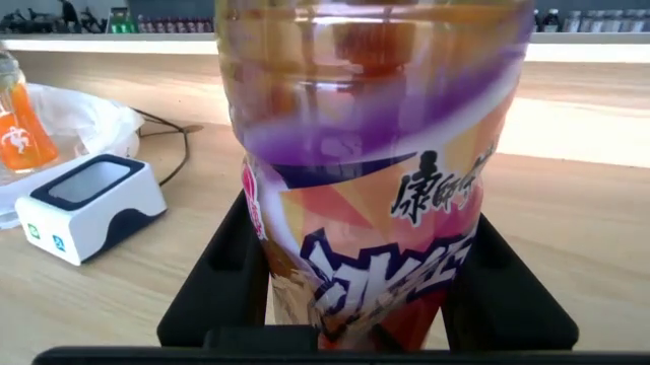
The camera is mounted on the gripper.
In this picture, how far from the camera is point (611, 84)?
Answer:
About 42.2 centimetres from the camera.
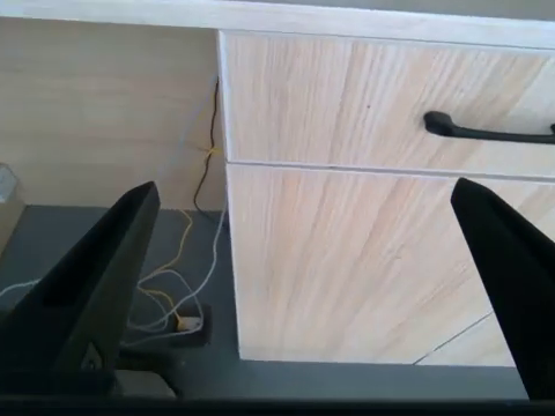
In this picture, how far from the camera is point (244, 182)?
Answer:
About 39.2 centimetres from the camera.
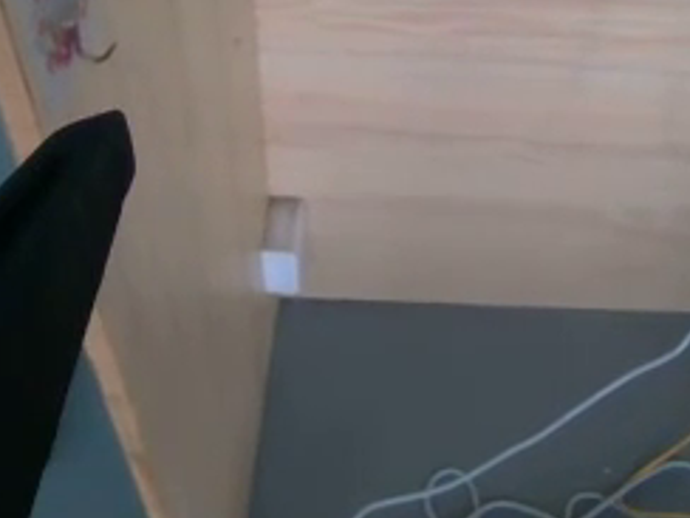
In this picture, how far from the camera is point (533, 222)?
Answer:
About 112.8 centimetres from the camera.
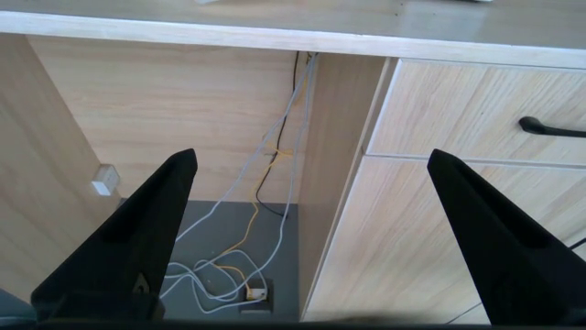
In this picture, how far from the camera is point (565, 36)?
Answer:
About 28.4 centimetres from the camera.
